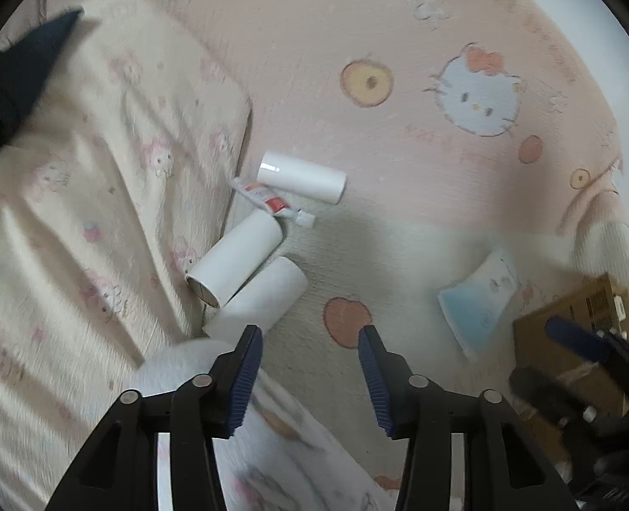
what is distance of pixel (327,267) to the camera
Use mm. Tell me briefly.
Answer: The distance from the camera to pixel (327,267) is 297 mm.
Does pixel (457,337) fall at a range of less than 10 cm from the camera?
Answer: no
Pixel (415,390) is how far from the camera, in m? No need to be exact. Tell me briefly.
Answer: The z-distance from the camera to pixel (415,390) is 0.07 m.
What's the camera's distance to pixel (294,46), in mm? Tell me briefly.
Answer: The distance from the camera to pixel (294,46) is 232 mm.
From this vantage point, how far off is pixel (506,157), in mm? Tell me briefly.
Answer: Along the camera's viewing axis, pixel (506,157) is 333 mm out.
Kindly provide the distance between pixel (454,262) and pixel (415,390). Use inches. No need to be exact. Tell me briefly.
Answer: As the crow flies, pixel (454,262) to pixel (415,390) is 13 in.
